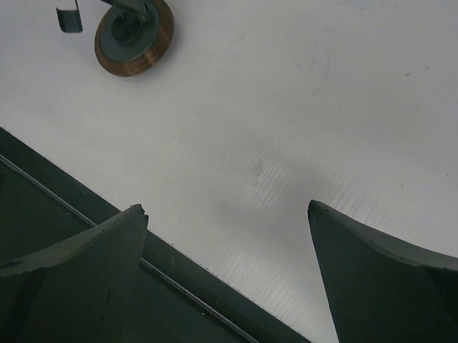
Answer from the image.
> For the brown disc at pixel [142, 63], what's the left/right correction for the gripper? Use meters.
left: 0.088
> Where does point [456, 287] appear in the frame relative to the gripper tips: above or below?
below
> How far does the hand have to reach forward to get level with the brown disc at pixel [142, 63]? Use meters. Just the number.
0.185
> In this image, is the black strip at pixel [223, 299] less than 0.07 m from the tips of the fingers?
nope
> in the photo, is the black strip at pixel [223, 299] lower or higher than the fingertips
lower
